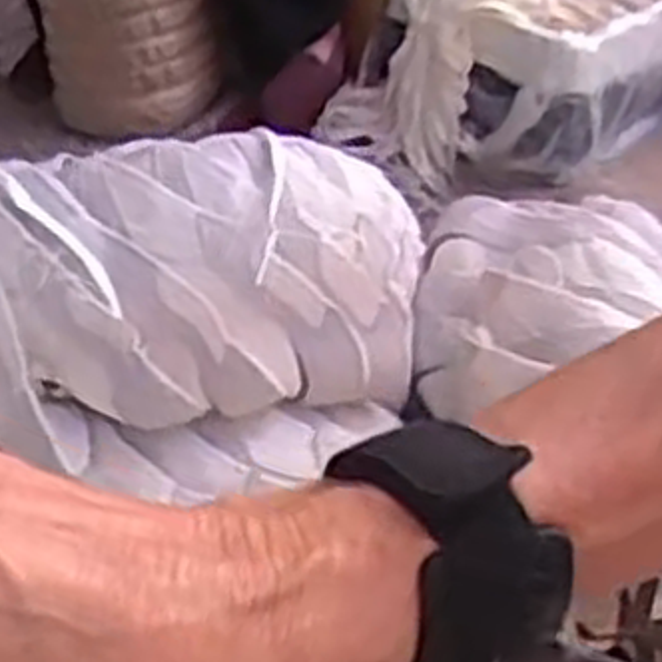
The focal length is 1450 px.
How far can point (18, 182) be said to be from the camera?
2.574 ft

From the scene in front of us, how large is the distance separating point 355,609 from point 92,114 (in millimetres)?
1430

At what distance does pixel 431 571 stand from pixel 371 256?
56.6 centimetres

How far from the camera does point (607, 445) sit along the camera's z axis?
1.057 feet

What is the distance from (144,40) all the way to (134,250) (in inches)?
34.40

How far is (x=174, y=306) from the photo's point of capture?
29.87 inches

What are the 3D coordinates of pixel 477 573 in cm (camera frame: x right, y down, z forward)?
(3.0, 5.0, 30.1)

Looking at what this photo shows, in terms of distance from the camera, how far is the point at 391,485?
1.025 feet

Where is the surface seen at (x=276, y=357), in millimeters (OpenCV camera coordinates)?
(-30, 15, 783)

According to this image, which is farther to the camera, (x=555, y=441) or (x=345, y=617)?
(x=555, y=441)

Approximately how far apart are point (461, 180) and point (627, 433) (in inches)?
50.07

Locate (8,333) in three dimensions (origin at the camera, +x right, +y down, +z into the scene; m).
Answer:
(-0.166, 0.002, 0.739)

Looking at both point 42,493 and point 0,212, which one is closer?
point 42,493

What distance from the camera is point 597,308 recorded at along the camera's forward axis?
33.69 inches

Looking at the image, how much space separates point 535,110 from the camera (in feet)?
5.038

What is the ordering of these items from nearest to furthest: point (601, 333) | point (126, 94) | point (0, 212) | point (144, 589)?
point (144, 589)
point (0, 212)
point (601, 333)
point (126, 94)

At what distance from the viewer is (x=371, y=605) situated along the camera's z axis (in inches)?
11.54

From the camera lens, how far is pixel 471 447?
1.022ft

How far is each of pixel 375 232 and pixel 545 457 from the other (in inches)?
22.14

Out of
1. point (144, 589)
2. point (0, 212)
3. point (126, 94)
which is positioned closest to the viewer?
point (144, 589)

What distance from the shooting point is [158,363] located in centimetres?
74.8

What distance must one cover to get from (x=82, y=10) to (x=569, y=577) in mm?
1357

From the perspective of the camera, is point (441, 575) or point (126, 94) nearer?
point (441, 575)
